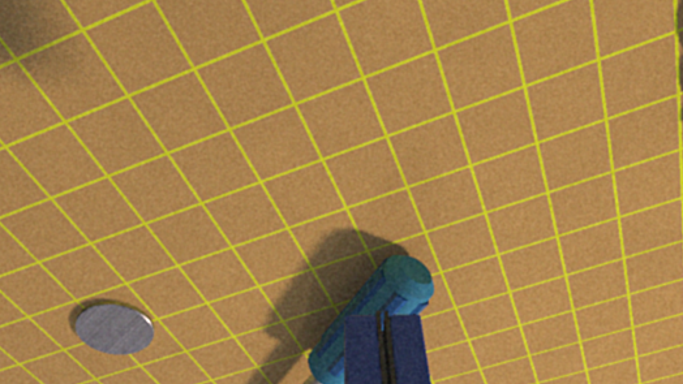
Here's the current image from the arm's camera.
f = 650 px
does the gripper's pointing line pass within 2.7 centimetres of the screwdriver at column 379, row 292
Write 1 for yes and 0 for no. 0
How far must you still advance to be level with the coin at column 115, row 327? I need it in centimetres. Approximately 6 centimetres
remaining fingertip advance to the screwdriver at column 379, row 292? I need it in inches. Approximately 2 inches
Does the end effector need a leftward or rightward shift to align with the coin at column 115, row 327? Left
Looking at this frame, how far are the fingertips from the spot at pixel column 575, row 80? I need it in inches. Approximately 3 inches
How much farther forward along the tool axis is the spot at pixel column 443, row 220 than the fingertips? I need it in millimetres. Approximately 65 millimetres
